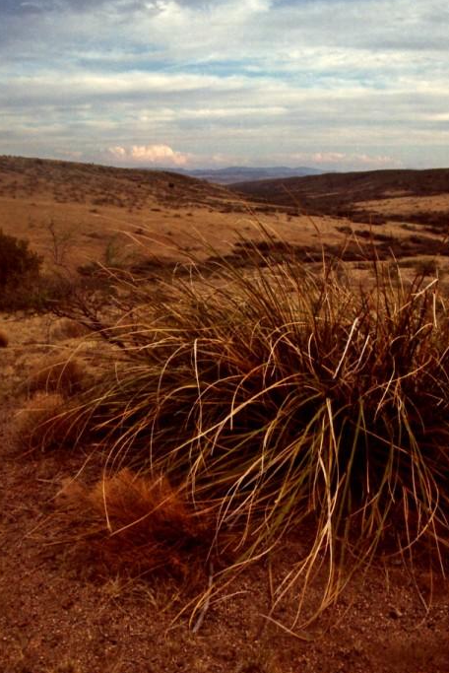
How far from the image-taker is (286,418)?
3.29 metres

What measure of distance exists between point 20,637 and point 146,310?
8.90 ft

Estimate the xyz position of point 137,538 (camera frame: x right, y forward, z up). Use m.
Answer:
(-0.40, 2.83, -0.93)

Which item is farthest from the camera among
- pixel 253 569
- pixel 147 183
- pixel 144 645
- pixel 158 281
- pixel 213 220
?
pixel 147 183

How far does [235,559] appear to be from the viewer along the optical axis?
9.16ft

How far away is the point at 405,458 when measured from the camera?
310cm

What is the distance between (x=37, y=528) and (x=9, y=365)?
4.49 m

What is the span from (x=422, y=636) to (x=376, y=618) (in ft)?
0.62

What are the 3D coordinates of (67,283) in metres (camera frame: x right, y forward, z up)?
(-2.07, 8.29, 0.70)

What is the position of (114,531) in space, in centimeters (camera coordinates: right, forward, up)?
(-51, 287, -91)

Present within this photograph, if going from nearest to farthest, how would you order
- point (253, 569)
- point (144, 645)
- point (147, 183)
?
point (144, 645) → point (253, 569) → point (147, 183)

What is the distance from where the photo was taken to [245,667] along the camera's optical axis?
2214 mm

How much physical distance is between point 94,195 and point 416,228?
24.9 m

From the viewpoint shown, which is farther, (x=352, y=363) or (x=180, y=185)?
(x=180, y=185)

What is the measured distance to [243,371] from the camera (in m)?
3.56

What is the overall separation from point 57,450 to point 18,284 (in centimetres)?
1022

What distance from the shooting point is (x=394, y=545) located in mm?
2881

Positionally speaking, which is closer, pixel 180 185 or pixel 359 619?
pixel 359 619

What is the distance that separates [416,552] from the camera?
283 centimetres

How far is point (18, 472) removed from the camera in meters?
3.81

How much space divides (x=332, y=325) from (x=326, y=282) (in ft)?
0.86

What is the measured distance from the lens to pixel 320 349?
11.6ft
